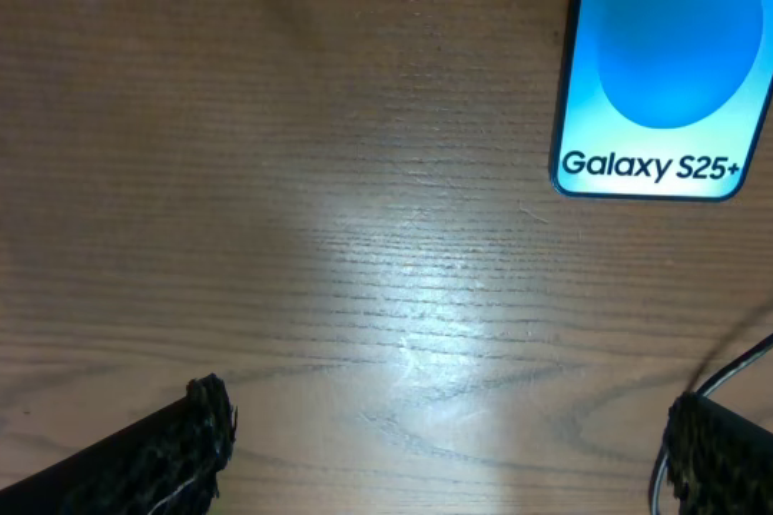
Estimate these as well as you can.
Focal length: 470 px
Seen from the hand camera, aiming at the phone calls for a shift up.
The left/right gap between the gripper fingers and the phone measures 7.8 cm right.
